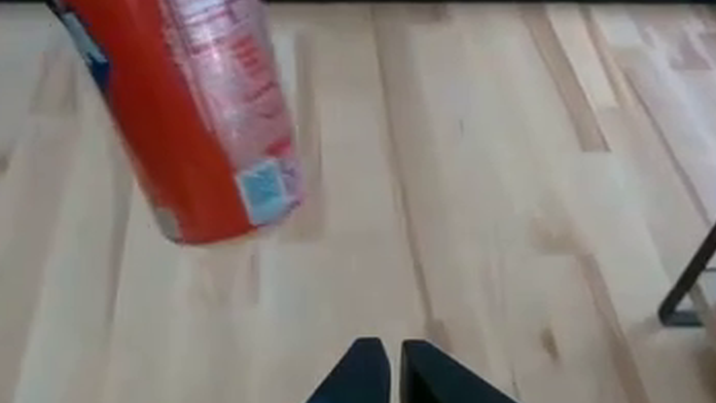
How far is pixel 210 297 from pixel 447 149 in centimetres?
21.3

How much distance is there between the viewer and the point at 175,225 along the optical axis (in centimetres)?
24.9

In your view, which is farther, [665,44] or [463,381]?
[665,44]

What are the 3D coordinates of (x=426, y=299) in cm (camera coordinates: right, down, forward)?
(4.3, 6.1, 41.4)

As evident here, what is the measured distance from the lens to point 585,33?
0.63m

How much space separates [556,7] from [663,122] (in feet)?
0.57

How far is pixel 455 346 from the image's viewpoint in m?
0.39

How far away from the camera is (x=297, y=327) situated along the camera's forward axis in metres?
0.39

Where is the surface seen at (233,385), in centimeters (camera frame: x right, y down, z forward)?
(-6.9, 10.3, 36.5)

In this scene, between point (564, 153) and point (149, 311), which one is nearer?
point (149, 311)

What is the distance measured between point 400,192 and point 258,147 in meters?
0.25

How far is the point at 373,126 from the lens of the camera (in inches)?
20.50

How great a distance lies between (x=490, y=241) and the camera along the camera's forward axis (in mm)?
449

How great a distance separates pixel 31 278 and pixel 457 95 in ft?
1.13

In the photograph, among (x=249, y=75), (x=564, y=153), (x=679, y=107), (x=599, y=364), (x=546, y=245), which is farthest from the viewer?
(x=679, y=107)

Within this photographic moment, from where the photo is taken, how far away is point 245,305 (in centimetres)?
40.2

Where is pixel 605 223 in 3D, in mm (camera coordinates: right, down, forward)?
(172, 16, 468)

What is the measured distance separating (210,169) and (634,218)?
0.34 metres

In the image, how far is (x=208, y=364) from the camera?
37.3 centimetres

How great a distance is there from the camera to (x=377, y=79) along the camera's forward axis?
22.10 inches

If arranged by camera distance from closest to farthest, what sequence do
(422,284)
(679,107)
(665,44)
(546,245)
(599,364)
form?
(599,364), (422,284), (546,245), (679,107), (665,44)

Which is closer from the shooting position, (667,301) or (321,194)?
(667,301)

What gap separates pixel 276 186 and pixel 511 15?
0.46 m
